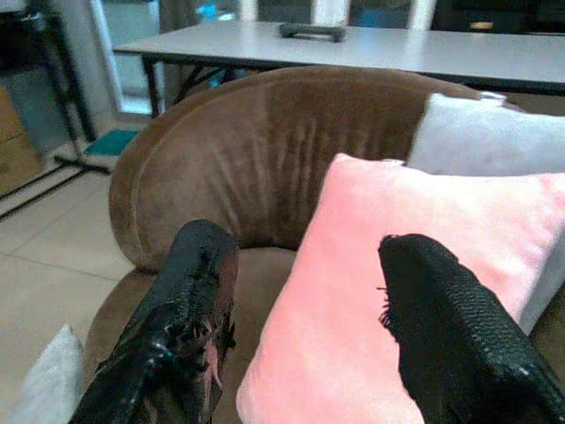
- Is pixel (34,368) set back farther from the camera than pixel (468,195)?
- yep
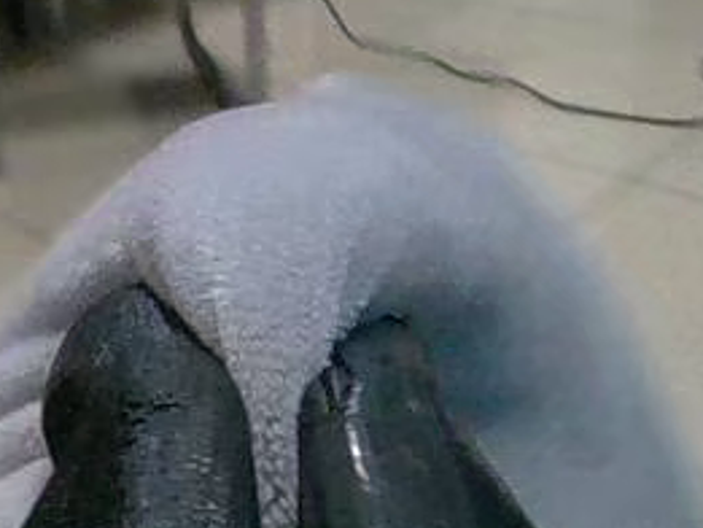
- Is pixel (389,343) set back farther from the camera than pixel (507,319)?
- nope
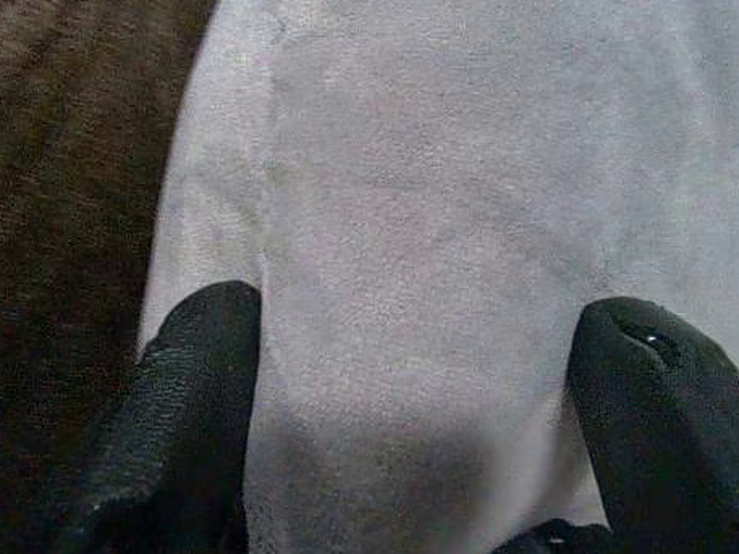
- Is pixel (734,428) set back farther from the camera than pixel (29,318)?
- nope
